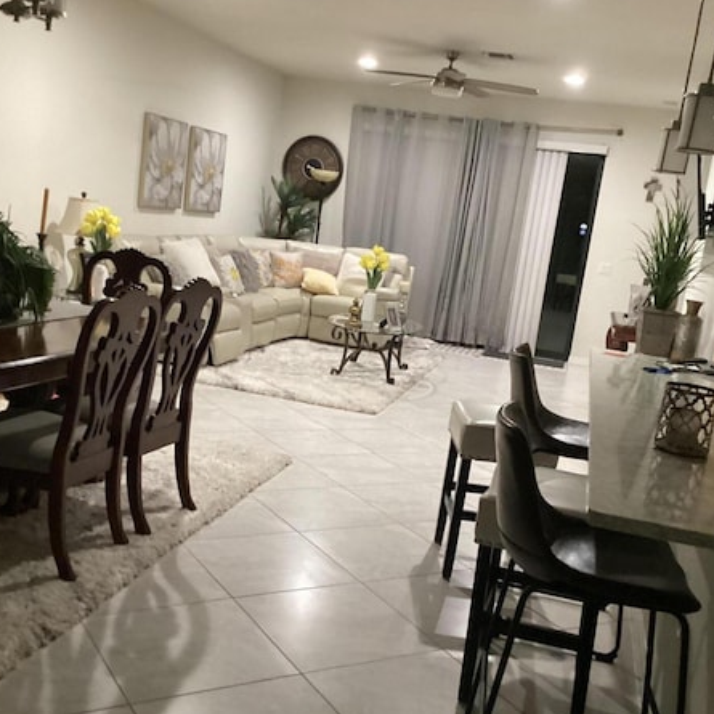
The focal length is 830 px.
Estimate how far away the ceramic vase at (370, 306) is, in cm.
667.6
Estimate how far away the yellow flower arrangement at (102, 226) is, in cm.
501.2
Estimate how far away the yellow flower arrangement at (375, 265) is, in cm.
678.1
